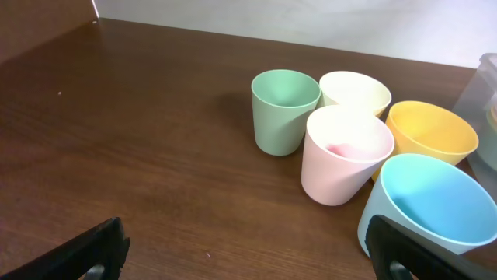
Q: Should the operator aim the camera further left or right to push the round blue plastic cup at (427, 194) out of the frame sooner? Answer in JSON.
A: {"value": "left"}
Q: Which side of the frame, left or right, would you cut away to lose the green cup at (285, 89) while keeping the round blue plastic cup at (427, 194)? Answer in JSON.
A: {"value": "left"}
